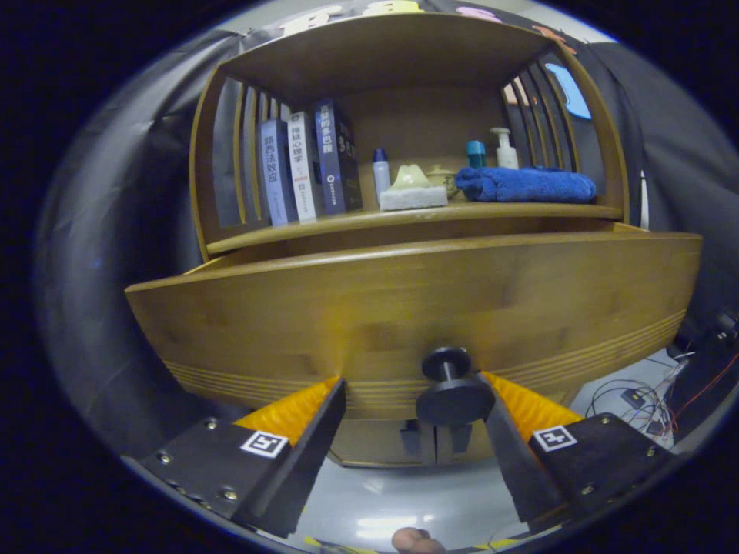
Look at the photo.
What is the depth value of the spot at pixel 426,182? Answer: 24.0 centimetres
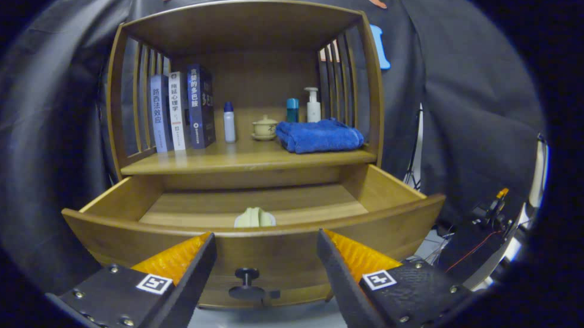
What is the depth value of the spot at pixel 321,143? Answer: 39.0 centimetres
